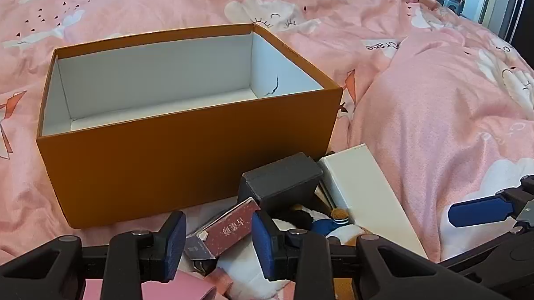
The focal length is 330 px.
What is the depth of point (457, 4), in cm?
299.7
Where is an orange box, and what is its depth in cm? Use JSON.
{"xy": [154, 122], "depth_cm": 27.2}
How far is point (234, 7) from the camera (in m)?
0.693
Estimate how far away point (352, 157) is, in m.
0.323
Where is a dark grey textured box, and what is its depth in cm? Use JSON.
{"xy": [280, 184], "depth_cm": 29.1}
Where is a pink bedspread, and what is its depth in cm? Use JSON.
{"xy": [454, 118], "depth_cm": 28.7}
